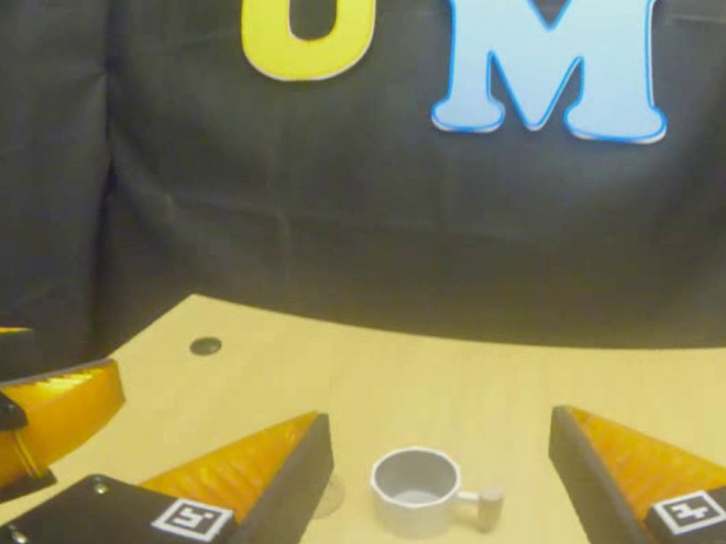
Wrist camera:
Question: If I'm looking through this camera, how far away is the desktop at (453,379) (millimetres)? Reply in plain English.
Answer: The distance from the camera to the desktop at (453,379) is 629 millimeters.

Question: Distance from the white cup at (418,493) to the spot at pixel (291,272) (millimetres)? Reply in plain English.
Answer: The white cup at (418,493) lies at a distance from the spot at pixel (291,272) of about 603 millimeters.

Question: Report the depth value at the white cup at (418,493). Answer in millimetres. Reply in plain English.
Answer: The camera sees the white cup at (418,493) at a depth of 413 millimeters.

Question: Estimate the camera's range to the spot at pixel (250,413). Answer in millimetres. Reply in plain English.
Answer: The spot at pixel (250,413) has a depth from the camera of 564 millimeters.

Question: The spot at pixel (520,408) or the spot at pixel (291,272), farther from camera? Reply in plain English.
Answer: In terms of distance to the camera, between the spot at pixel (520,408) and the spot at pixel (291,272) the larger belongs to the spot at pixel (291,272).

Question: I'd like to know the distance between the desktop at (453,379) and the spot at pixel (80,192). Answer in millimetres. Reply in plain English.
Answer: The actual distance between the desktop at (453,379) and the spot at pixel (80,192) is close to 975 millimeters.

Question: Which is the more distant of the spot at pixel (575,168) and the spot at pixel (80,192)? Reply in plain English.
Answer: Between the spot at pixel (575,168) and the spot at pixel (80,192), the object deeper in the scene is the spot at pixel (80,192).

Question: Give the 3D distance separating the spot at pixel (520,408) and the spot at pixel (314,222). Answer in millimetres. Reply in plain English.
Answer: As the crow flies, the spot at pixel (520,408) to the spot at pixel (314,222) is 527 millimeters.

